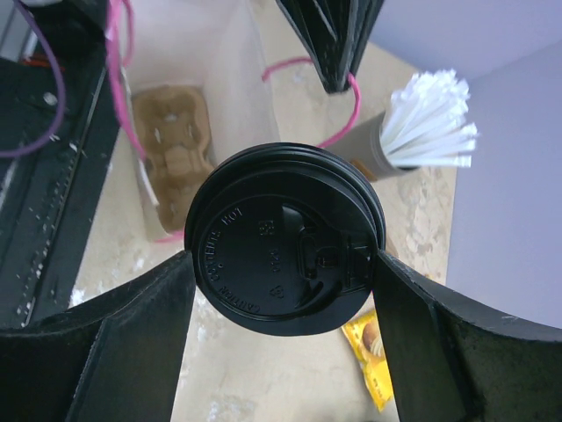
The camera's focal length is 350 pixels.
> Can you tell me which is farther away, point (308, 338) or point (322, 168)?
point (308, 338)
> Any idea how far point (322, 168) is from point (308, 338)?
approx. 523 millimeters
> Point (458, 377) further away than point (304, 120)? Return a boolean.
false
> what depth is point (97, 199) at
approx. 478 millimeters
